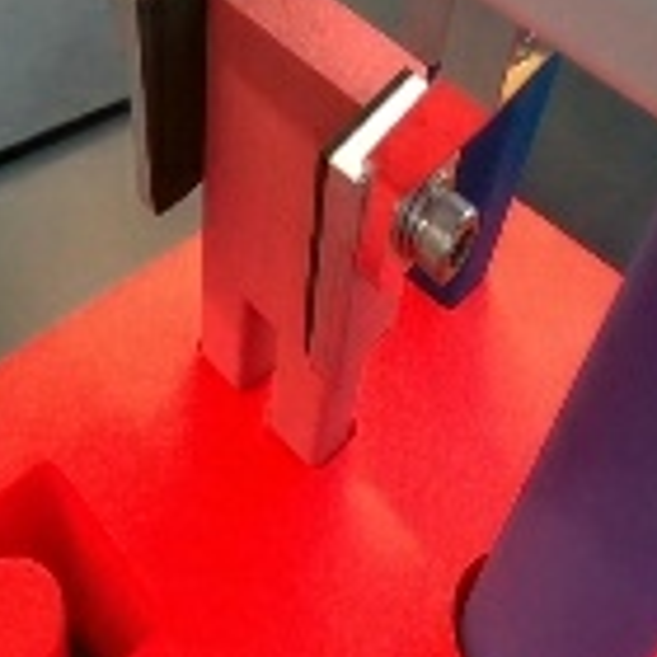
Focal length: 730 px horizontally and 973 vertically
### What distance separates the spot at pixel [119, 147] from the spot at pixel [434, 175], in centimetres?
24.8 centimetres

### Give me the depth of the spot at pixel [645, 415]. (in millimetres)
120 millimetres

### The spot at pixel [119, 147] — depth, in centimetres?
32.9 centimetres

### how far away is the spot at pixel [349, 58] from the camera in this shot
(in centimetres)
13.1 centimetres

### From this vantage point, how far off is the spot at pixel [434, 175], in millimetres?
112 millimetres

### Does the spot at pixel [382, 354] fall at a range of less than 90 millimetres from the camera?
No

